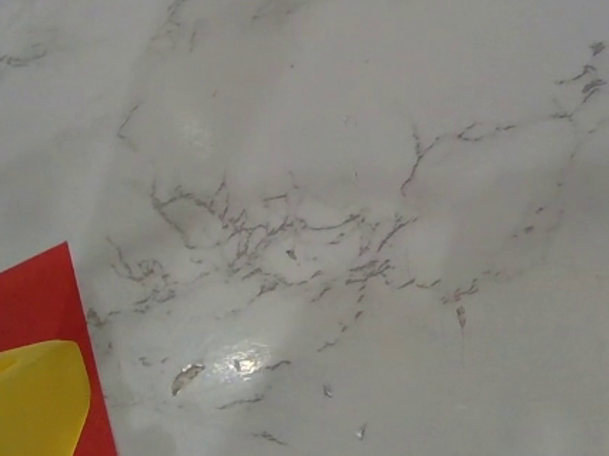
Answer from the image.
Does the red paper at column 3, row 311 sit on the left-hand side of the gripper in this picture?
yes

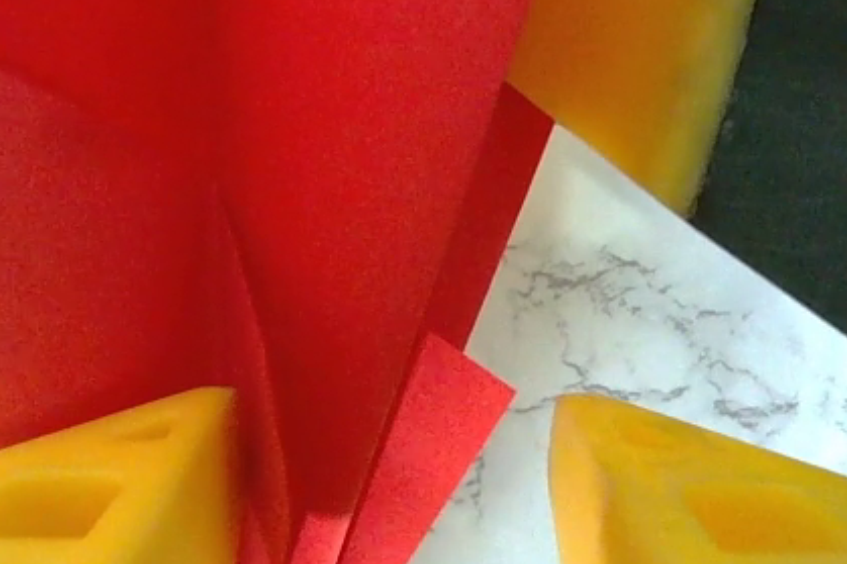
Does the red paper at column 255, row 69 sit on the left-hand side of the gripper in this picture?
yes

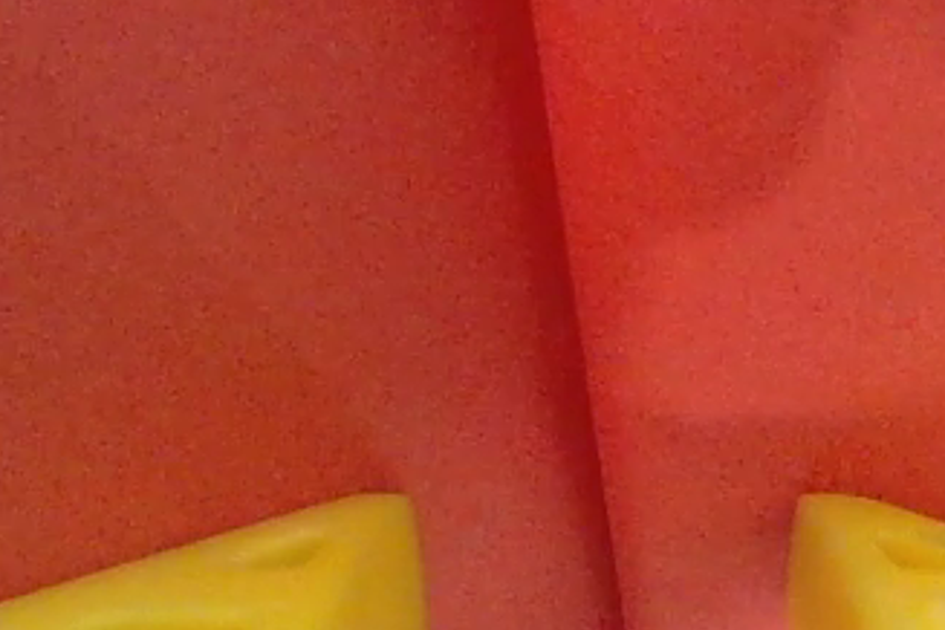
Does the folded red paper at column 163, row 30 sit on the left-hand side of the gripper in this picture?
yes

